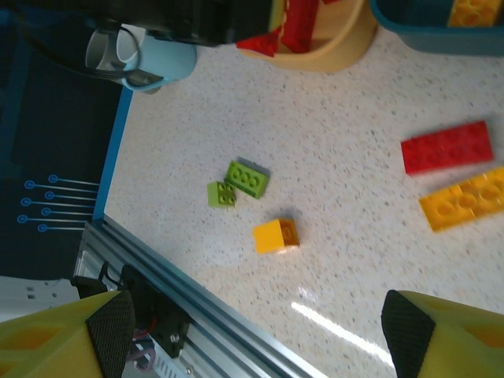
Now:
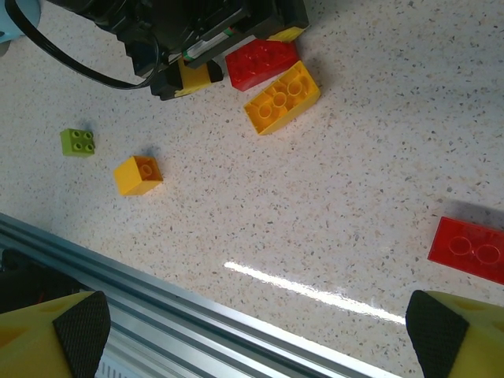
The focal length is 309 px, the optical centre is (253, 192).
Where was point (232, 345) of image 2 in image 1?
out of view
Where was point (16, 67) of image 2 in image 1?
[164, 105]
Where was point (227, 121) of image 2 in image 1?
[386, 204]
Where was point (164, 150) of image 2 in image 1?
[305, 215]
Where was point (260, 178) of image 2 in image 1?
[419, 273]
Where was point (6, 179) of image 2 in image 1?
[136, 201]
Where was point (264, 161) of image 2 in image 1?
[427, 256]
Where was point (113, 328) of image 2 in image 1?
[217, 374]
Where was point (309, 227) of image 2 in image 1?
hidden
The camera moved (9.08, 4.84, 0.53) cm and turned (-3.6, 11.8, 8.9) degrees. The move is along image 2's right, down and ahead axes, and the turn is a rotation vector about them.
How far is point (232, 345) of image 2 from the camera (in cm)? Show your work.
Same point in image 1: out of view, so can't triangulate
Depth ≈ 31.9 cm
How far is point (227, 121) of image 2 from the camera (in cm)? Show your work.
Same point in image 1: (386, 204)
Lens distortion: small
Corrected for the turn = (386, 204) rotated by (3.6, -11.8, -8.9) degrees = (315, 170)
Shift in x = 315 − 227 = 88 px
Pixels from centre = 315 − 253 = 62 px
Depth = (focal length × move right − pixels from centre × move ahead) ÷ shift = (309 × 9.08 − 62 × 0.53) ÷ 88 = (2805.72 − 32.86) ÷ 88 = 2772.86 ÷ 88 = 31.5 cm
